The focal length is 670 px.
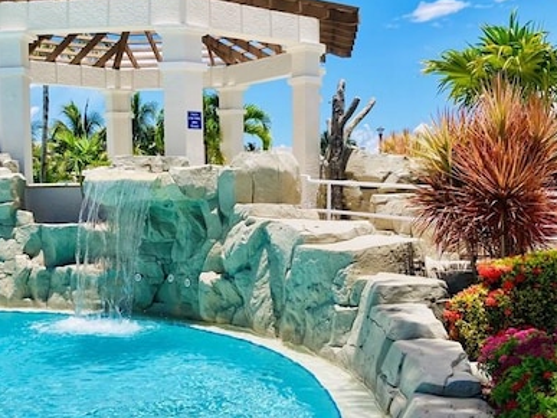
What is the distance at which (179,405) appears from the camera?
7.48 metres

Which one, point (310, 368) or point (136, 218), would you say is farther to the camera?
point (136, 218)

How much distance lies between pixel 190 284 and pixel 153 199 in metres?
1.83

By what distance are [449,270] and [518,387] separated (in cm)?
452

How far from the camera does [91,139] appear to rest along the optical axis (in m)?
31.3

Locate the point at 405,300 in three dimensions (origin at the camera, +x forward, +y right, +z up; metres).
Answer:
(8.23, 1.53, -1.12)

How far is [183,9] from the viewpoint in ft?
49.9

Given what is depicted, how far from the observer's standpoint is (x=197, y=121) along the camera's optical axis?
52.2 ft

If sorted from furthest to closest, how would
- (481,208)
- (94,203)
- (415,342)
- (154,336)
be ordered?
(94,203) > (154,336) > (481,208) > (415,342)

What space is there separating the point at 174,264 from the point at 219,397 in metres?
5.89

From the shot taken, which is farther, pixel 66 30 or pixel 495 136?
pixel 66 30

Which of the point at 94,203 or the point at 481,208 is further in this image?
the point at 94,203

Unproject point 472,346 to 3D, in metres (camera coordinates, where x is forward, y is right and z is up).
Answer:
(7.91, 2.25, -1.60)

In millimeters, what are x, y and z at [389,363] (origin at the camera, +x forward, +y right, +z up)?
(7271, 1192, -1676)

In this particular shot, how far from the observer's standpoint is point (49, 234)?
14.0 meters

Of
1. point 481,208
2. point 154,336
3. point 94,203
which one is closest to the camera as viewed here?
point 481,208

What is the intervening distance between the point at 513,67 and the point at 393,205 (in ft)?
12.6

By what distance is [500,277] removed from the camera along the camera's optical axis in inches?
318

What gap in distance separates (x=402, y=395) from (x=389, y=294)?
1839mm

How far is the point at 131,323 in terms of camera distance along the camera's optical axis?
1264cm

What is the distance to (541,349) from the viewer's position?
5.44 meters

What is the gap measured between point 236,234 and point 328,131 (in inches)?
207

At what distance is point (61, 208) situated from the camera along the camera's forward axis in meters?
15.6
